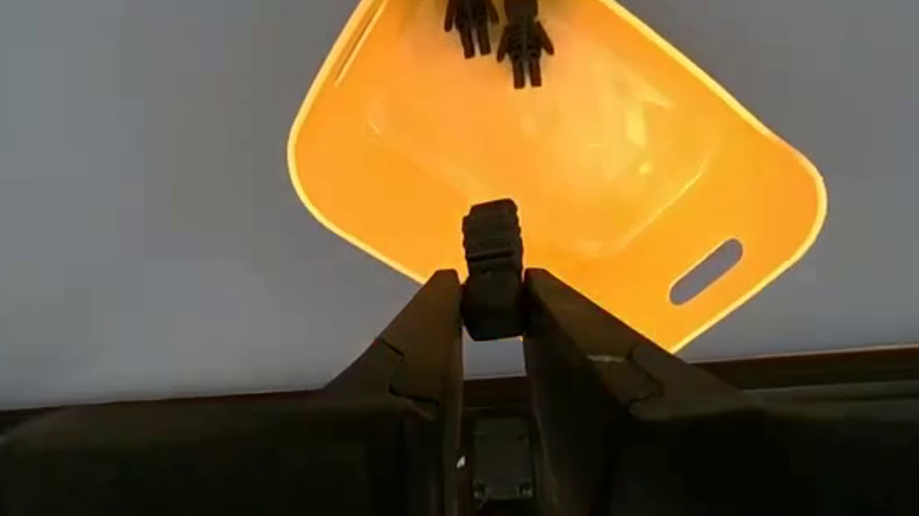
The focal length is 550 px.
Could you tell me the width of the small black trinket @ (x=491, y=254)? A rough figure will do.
Roughly 0.01 meters
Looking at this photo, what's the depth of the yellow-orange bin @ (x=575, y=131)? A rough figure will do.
Roughly 0.22 meters
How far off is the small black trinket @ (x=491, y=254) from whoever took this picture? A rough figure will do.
Roughly 0.11 meters
